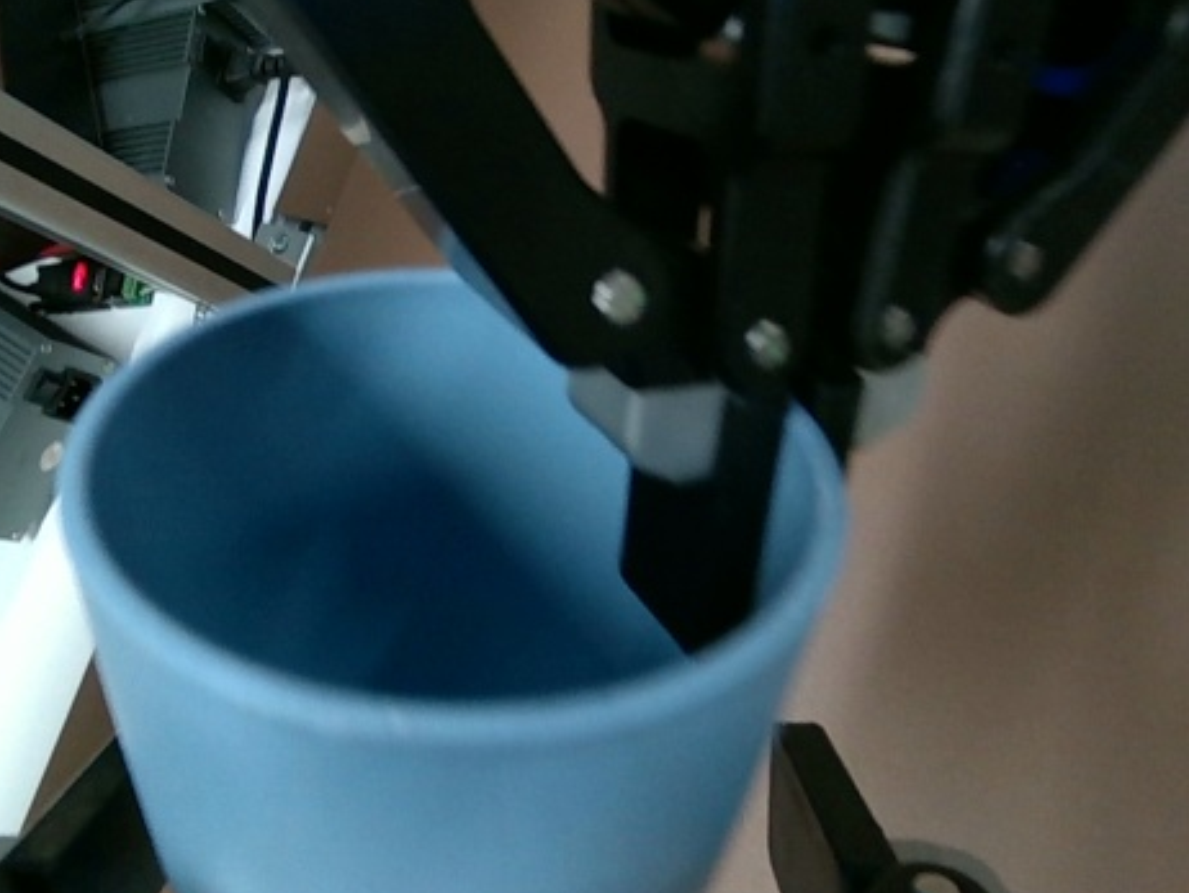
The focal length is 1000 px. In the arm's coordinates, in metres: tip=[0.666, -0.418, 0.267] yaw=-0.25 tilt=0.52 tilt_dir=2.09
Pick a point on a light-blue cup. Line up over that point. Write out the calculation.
Light-blue cup: at (423, 747)
Going straight down, the gripper lands at: (771, 683)
Offset right in the picture: about 0.033 m (as if seen from straight overhead; perspective puts the point's pixel left of the landing spot)
Offset up in the picture: about 0.006 m (as if seen from straight overhead; perspective puts the point's pixel below the landing spot)
Picture right, in the arm's axes = (cos(yaw), sin(yaw)) = (cos(-0.25), sin(-0.25)) = (0.969, -0.247)
Picture up, in the arm's axes = (-sin(yaw), cos(yaw)) = (0.247, 0.969)
Move = offset right * picture right + offset up * picture up = 0.033 * (0.969, -0.247) + 0.006 * (0.247, 0.969) = (0.033, -0.002) m
Goal = tip + move = (0.666, -0.418) + (0.033, -0.002) = (0.699, -0.420) m
Length of the move = sqrt(0.033^2 + (-0.002)^2) = 0.033 m
Lined up before the move (within 0.02 m)? 0.033 >= 0.02, so no
